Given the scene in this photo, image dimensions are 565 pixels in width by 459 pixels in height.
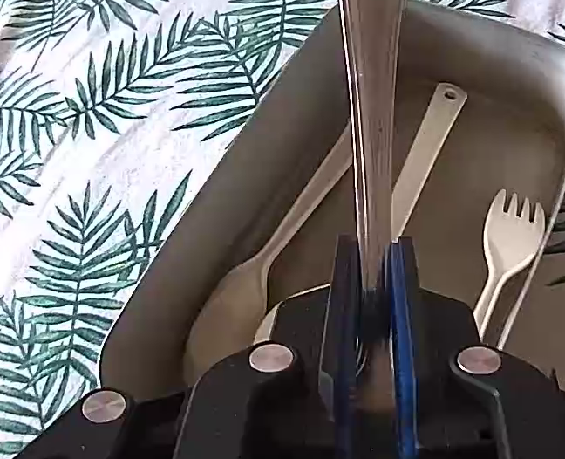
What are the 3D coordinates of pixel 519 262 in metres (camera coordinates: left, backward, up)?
(-0.090, -0.192, -0.015)

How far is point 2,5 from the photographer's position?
1.323ft

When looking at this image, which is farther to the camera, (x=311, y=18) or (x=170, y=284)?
(x=311, y=18)

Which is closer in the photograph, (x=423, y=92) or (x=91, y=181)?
(x=423, y=92)

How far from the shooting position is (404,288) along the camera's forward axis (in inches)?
4.08

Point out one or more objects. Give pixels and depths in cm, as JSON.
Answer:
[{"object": "cream fork", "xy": [508, 232], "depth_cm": 19.7}, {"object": "cream spoon", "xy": [238, 293], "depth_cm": 21.5}, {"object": "cream ladle", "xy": [430, 136], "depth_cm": 24.1}, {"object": "metal fork", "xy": [373, 75], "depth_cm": 14.8}, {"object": "grey metal tray", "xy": [552, 75], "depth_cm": 19.8}]

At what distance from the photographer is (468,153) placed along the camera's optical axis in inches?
9.26

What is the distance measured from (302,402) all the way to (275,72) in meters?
0.237

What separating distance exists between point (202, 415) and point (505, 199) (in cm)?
18.5

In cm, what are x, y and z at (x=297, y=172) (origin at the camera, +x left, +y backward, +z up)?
(-0.7, -24.7, 2.6)

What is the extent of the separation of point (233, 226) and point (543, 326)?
134 millimetres

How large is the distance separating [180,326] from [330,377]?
13.6 centimetres

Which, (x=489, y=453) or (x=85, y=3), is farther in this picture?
(x=85, y=3)

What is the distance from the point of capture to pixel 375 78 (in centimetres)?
14.8

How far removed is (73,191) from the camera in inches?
11.43

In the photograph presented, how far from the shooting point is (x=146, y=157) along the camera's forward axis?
287mm

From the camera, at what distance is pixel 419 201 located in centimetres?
23.3

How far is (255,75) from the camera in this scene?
0.956 ft
